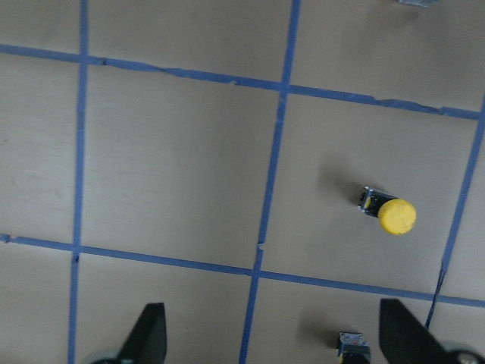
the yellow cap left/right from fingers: 6 inches to the right
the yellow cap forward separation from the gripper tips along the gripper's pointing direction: 8 inches
